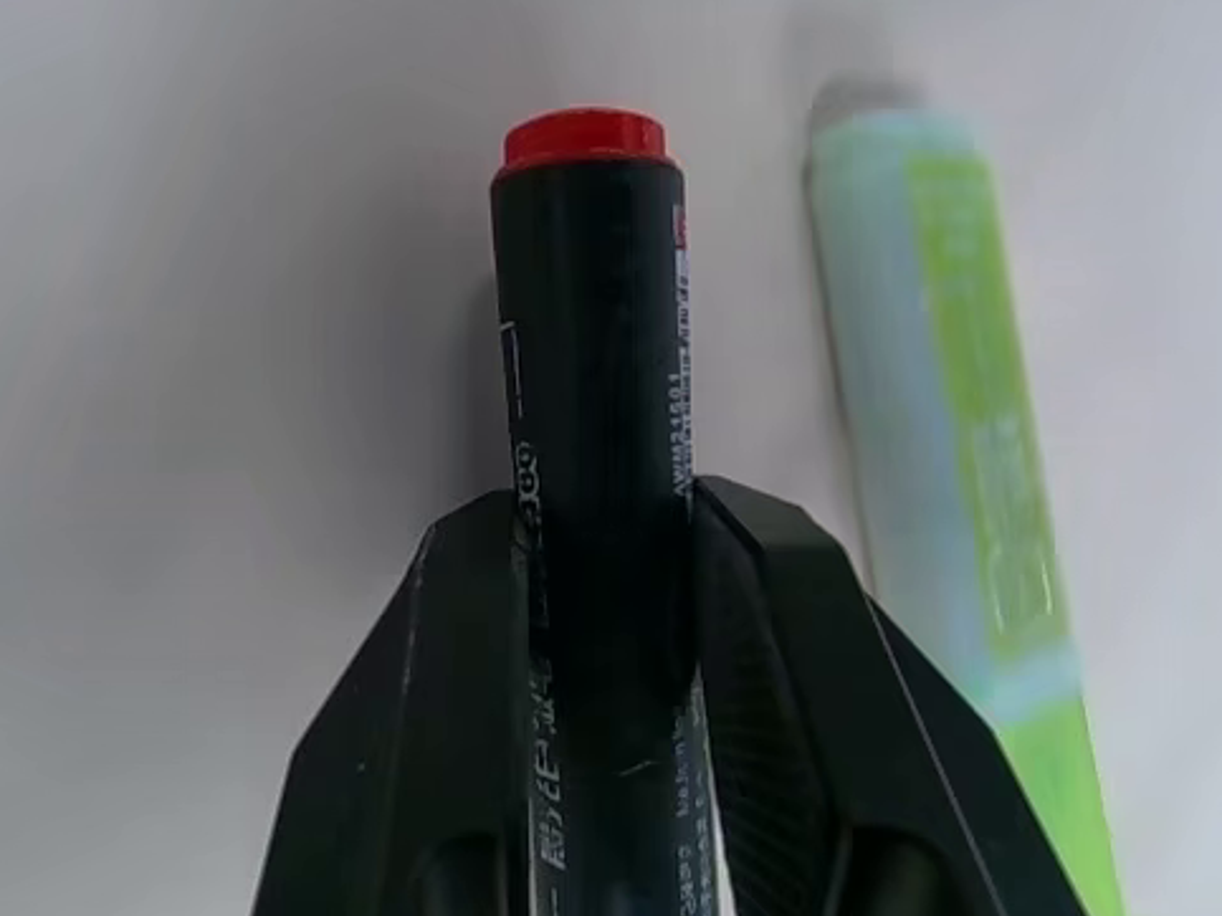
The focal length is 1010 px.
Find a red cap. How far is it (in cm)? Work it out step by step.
Location: (573, 135)
Opposite edges: (505, 143), (663, 131)
Span in the image = sqrt((663 - 505)^2 + (143 - 131)^2) = 158 px
Actual span ≈ 1.5 cm
Depth = focal length * actual span / span in the image = 1010 * 1.5 / 158 = 9.6 cm
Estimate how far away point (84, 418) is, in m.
0.088
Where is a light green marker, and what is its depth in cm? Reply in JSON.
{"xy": [904, 198], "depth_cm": 14.2}
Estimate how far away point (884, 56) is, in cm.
14.8
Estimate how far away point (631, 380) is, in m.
0.089
